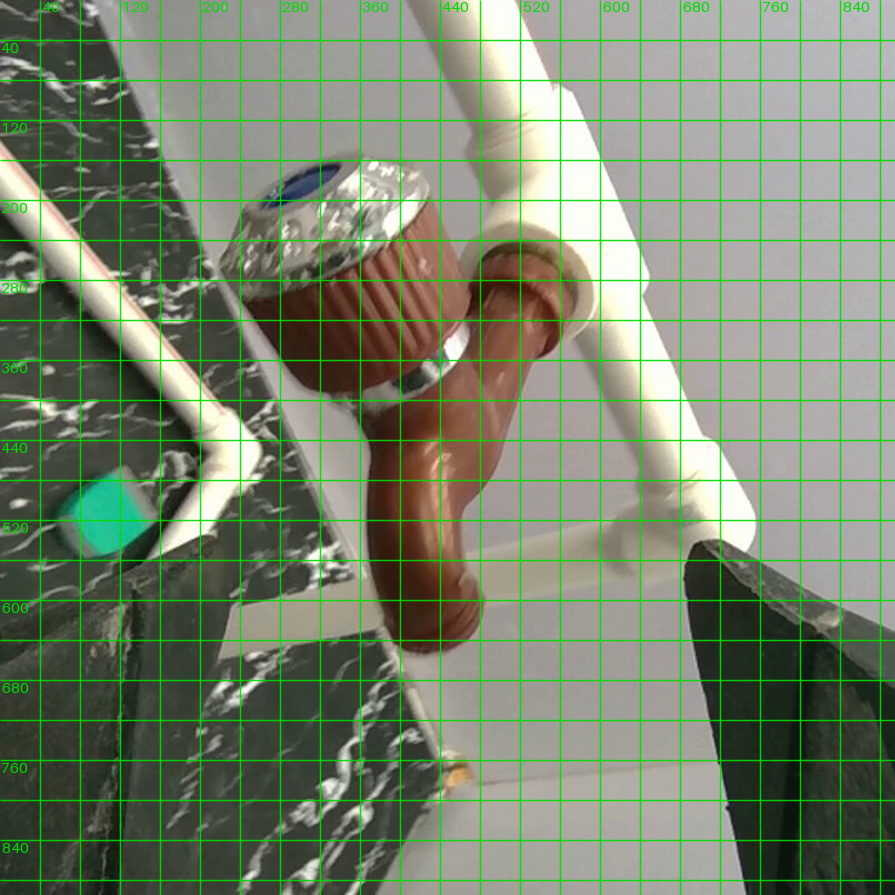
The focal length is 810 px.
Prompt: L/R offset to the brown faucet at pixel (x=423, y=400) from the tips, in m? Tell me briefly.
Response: I'd say 0.006 m left.

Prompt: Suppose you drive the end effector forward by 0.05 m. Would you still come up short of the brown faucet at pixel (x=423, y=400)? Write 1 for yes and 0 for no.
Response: 0

